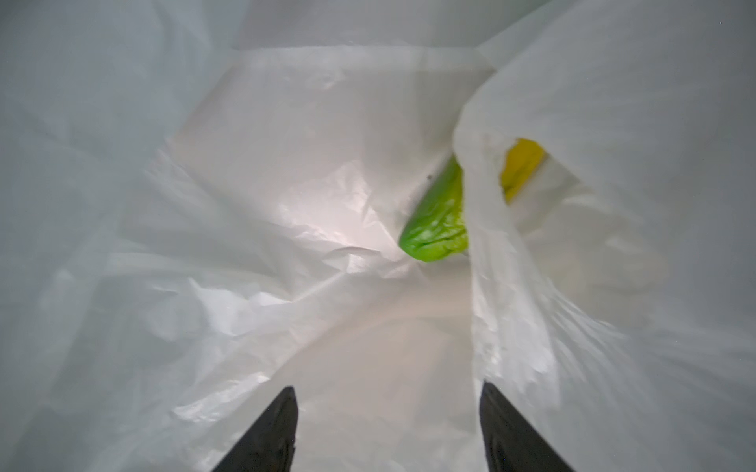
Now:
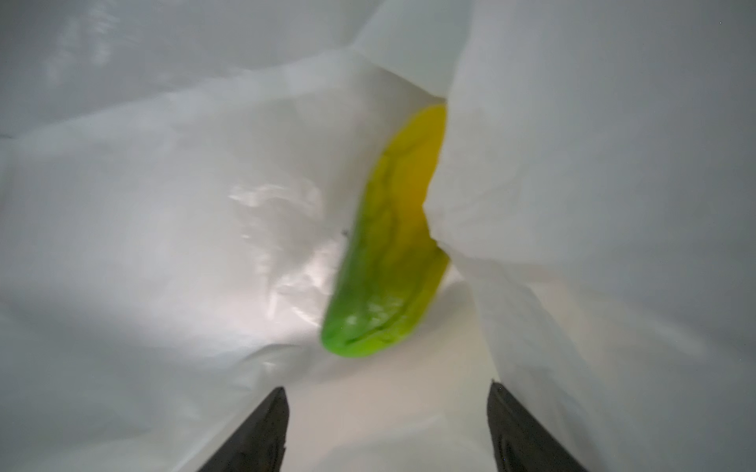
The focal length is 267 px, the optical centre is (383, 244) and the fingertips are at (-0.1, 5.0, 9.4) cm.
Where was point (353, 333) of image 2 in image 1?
[426, 239]
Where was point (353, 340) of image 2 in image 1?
[424, 244]
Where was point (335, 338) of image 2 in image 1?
[410, 241]
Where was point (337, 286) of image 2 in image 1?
[417, 210]
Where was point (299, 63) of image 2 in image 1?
[438, 49]
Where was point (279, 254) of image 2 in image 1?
[380, 182]
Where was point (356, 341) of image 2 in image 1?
[426, 244]
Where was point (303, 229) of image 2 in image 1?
[402, 168]
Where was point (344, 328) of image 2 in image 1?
[420, 232]
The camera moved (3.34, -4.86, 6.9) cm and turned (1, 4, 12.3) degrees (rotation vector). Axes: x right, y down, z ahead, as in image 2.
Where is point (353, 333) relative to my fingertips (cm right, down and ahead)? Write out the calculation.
In image 1: (426, 239)
Lens distortion: small
With the camera's turn undone = (426, 239) rotated by (-1, -4, -12.3) degrees = (406, 237)
Parallax in y = 237 - 333 = -96 px
Pixels from centre = 237 - 244 = -7 px
Depth = (focal length * move down - pixels from centre * move ahead) / parallax = (267 * (-4.86) - (-7) * 6.9) / (-96) = (-1297.62 - (-48.3)) / (-96) = -1249.32 / (-96) = 13.0 cm
Right of the camera ~ -1.5 cm
Down from the camera ~ 4.0 cm
Offset = (right, down, depth) - fingertips = (-1.5, 4.0, 13.0) - (-0.1, 5.0, 9.4) = (-1.4, -1.0, 3.6) cm
Would closing now pinch that exact spot? no
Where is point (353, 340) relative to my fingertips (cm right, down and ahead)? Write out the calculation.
In image 1: (424, 244)
Lens distortion: small
With the camera's turn undone = (424, 244) rotated by (-1, -4, -12.3) degrees = (405, 242)
Parallax in y = 242 - 340 = -98 px
Pixels from centre = 242 - 244 = -2 px
Depth = (focal length * move down - pixels from centre * move ahead) / parallax = (267 * (-4.86) - (-2) * 6.9) / (-98) = (-1297.62 - (-13.8)) / (-98) = -1283.82 / (-98) = 13.1 cm
Right of the camera ~ -1.5 cm
Down from the camera ~ 4.4 cm
Offset = (right, down, depth) - fingertips = (-1.5, 4.4, 13.1) - (-0.1, 5.0, 9.4) = (-1.4, -0.6, 3.7) cm
Would closing now pinch that exact spot? no
